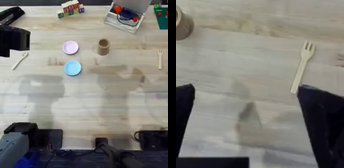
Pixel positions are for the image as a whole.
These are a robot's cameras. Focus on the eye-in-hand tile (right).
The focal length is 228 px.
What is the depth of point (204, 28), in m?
0.49
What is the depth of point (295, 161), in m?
0.43
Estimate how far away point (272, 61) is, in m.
0.47
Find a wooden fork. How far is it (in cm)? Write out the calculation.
Position in the image: (300, 65)
Edges: (293, 93), (310, 42)
Size in pixels = sqrt((310 - 293)^2 + (93 - 42)^2) = 54 px
True size: about 11.4 cm
Distance = focal length * true size / size in pixels = 228 * 11.4 / 54 = 48.1 cm
